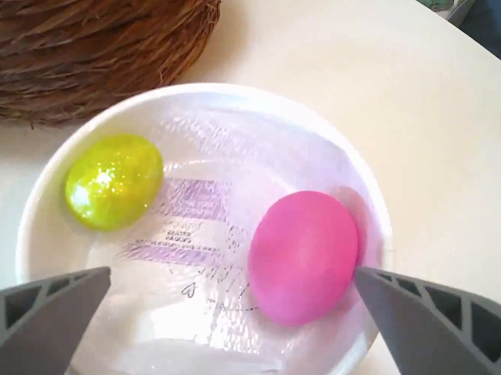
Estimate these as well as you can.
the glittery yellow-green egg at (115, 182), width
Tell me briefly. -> Around 4.3 centimetres across.
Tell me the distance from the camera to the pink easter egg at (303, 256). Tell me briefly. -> About 12.9 centimetres.
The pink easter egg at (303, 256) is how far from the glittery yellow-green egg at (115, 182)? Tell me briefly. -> 7.6 centimetres
